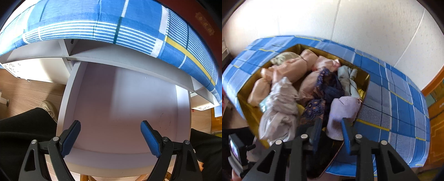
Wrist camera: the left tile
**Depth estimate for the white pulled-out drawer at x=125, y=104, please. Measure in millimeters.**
272

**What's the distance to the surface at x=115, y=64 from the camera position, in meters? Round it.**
0.20

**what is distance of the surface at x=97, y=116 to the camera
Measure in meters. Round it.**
0.25

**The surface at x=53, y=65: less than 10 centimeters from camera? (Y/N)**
N

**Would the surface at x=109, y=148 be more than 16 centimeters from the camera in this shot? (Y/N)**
Y

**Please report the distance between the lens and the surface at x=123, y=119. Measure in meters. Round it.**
0.26

